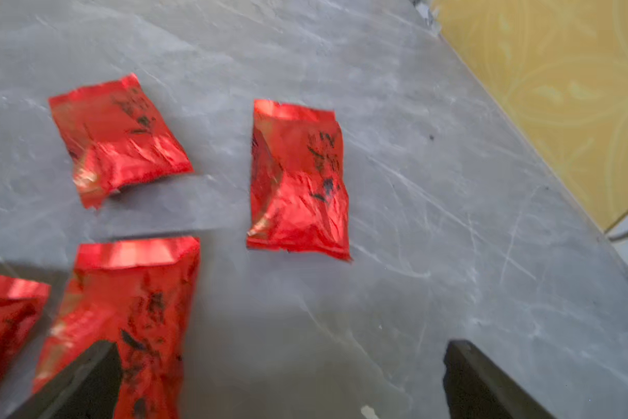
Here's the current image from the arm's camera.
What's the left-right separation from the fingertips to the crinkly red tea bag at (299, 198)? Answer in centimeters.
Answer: Should be 1.0 centimeters right.
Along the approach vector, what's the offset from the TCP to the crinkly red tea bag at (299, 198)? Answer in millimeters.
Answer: It's 89 millimeters.
